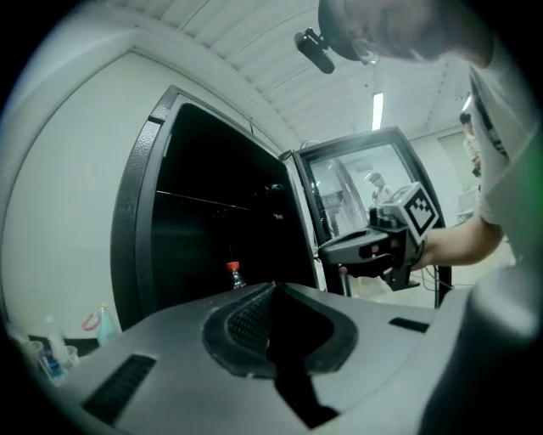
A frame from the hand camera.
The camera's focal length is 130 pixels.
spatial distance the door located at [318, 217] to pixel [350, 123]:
3.54 m
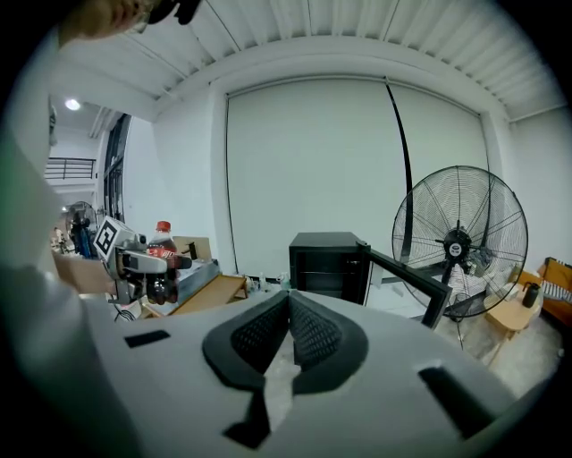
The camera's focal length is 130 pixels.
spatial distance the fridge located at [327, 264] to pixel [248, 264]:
0.98 m
